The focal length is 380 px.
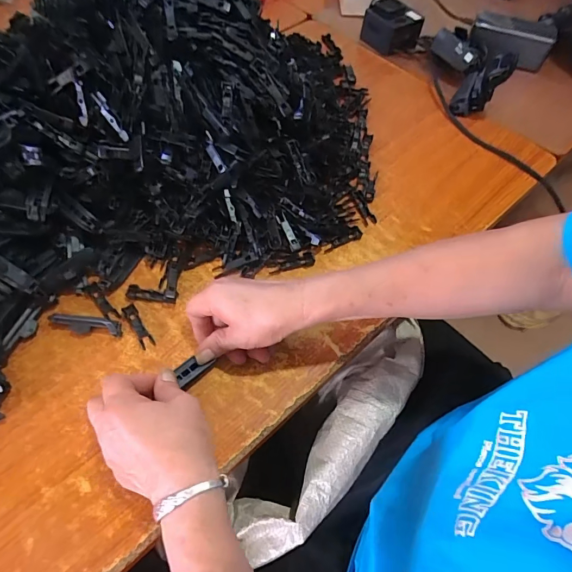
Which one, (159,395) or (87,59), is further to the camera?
(87,59)

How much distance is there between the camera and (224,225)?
44.2 centimetres

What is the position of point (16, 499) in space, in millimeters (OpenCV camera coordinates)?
(-228, 180, 305)

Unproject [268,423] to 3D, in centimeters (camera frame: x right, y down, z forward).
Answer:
(-1.7, 13.0, 35.1)

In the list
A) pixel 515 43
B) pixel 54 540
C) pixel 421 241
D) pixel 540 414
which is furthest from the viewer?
pixel 515 43

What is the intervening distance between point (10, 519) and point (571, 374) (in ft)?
1.416

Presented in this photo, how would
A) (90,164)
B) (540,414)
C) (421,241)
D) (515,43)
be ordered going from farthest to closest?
(515,43) → (421,241) → (90,164) → (540,414)

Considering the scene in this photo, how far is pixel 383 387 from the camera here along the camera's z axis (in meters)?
0.458

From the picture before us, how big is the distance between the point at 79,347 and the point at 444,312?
13.95 inches

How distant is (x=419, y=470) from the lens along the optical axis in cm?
31.9

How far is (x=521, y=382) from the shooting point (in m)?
0.264

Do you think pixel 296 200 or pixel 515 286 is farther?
pixel 296 200

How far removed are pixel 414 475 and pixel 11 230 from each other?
0.451 m

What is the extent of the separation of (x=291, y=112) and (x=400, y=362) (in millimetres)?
330

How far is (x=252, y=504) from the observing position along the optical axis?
43.2 cm

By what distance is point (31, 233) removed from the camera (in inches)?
15.47

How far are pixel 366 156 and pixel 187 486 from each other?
0.473m

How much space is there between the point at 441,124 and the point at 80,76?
0.498 metres

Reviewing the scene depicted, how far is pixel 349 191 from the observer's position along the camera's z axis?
0.511 m

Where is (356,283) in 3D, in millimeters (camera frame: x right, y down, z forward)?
(59, -2, 328)

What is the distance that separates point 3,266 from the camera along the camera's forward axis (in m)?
0.355

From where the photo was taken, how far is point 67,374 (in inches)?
14.30

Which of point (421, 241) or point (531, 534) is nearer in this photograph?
point (531, 534)
